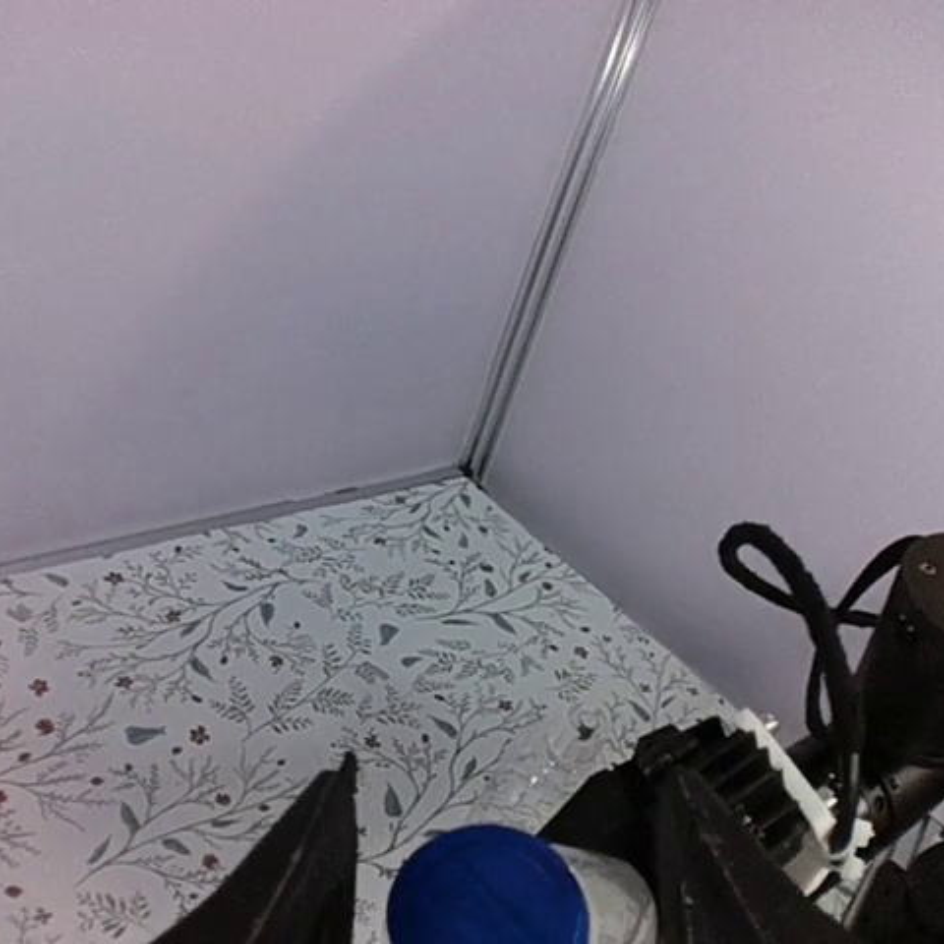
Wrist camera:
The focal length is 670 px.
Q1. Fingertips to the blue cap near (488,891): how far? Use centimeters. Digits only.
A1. 1.5

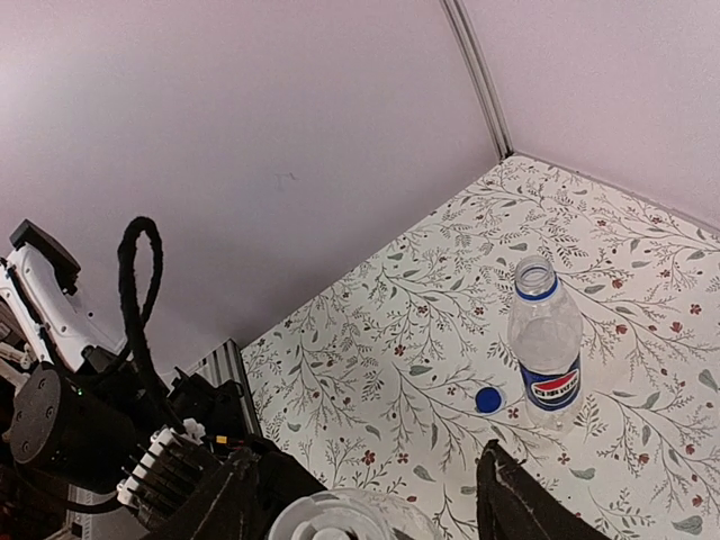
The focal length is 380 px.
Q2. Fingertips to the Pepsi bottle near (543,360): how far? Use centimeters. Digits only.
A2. 22.0

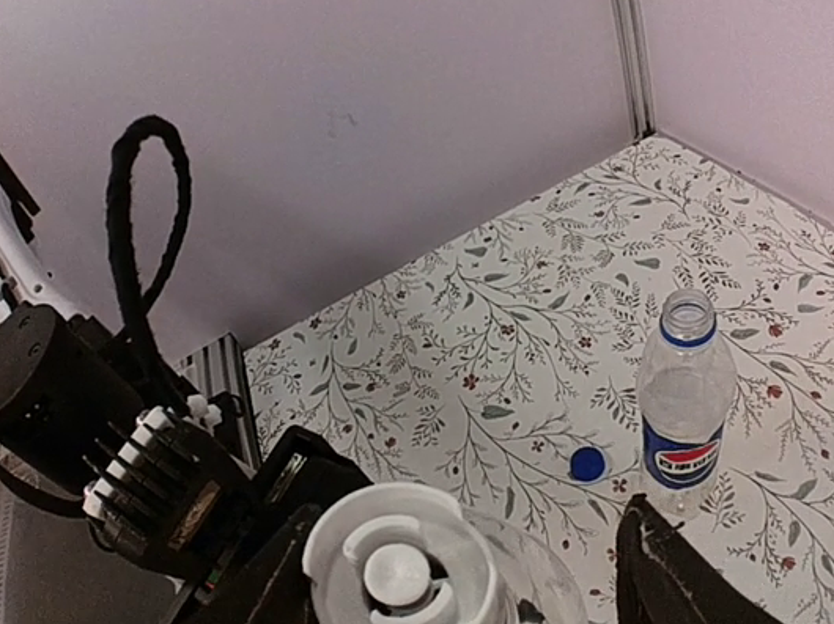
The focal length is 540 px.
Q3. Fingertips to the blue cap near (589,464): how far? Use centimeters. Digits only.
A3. 38.1

